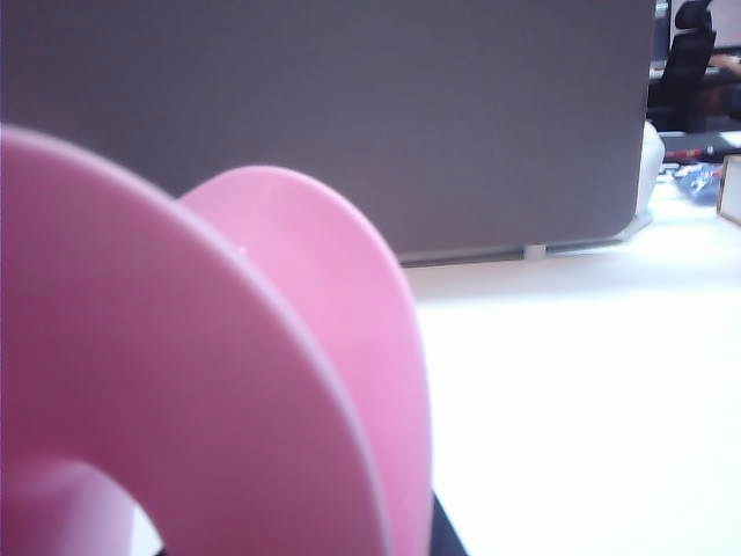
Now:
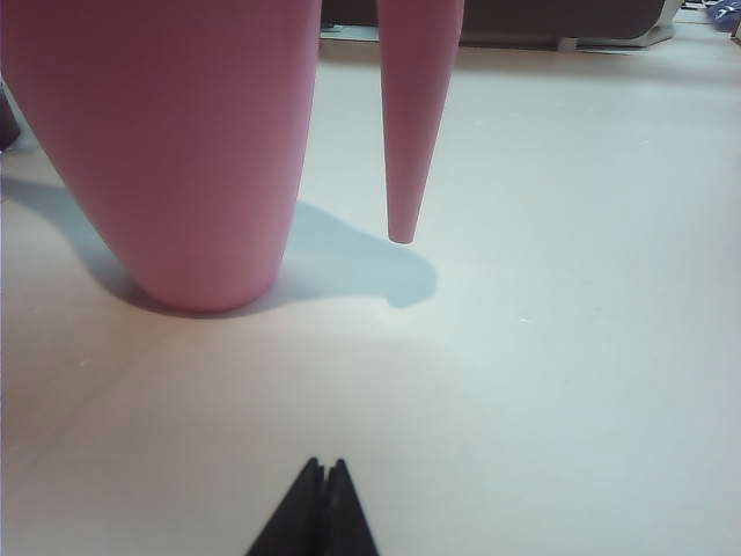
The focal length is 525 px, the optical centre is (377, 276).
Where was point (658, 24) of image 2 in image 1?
[636, 214]
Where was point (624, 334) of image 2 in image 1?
out of view
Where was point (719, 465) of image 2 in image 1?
out of view
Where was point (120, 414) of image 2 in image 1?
out of view
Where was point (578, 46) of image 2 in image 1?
[547, 250]
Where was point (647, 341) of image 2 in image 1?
out of view
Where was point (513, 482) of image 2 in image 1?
out of view
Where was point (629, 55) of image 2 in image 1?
[611, 253]
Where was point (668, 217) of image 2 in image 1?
out of view
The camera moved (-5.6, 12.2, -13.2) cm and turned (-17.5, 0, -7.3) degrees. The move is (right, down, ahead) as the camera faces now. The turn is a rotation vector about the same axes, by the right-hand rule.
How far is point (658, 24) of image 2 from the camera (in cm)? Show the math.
Match in image 1: (636, 214)
Lens distortion: small
Corrected for the turn = (636, 214) rotated by (17.5, 0, 7.3) degrees = (673, 78)
Shift in y = 78 − 24 = 54 px
Pixels from centre = 78 − 276 = -198 px
Depth = (focal length × move down − pixels from centre × move ahead) / shift = (525 × 12.2 − (-198) × (-13.2)) / 54 = (6405 − 2613.6) / 54 = 3791.4 / 54 = 70.2 cm
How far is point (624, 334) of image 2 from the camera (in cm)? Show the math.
Match in image 1: out of view, so can't triangulate
Depth ≈ 29.3 cm
